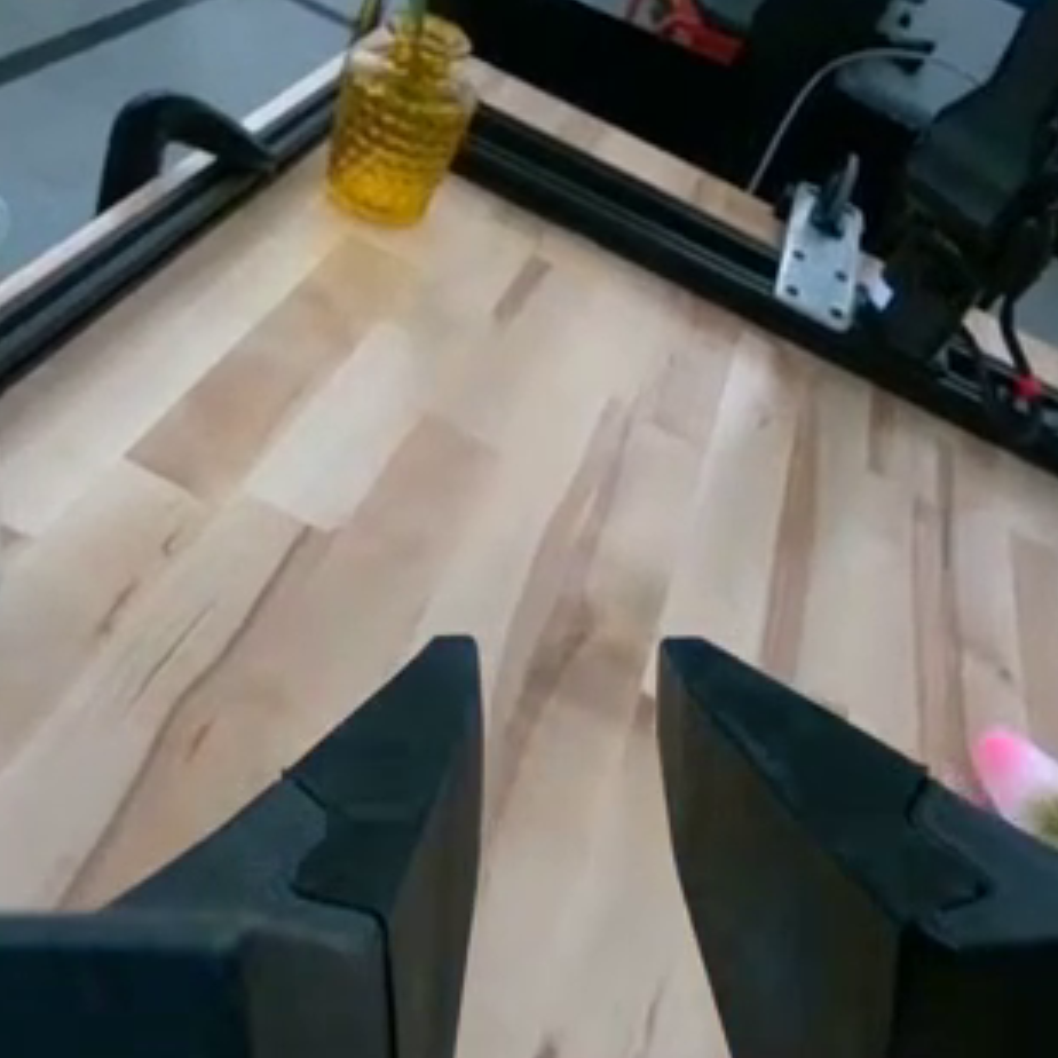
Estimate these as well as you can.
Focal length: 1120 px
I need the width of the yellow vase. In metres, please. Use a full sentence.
Width-wise, the yellow vase comes in at 0.069 metres.
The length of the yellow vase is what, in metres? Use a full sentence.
Measured end to end, the yellow vase is approximately 0.104 metres.
